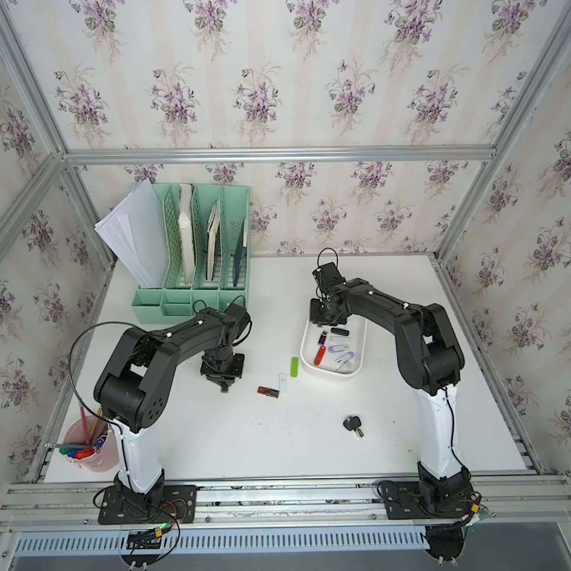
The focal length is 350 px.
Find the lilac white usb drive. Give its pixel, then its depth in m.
(349, 356), 0.971 m
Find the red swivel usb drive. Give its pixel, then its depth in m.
(271, 392), 0.905 m
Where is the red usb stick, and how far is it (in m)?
(318, 359), 0.960 m
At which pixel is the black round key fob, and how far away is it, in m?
(352, 423), 0.830 m
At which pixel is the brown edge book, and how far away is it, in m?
(212, 234), 0.999 m
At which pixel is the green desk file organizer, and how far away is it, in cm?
(206, 239), 101.6 cm
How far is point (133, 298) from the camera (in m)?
1.009
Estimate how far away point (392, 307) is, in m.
0.646
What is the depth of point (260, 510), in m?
0.743
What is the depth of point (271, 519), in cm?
73.8
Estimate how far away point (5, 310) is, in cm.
77.9
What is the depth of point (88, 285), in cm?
113.0
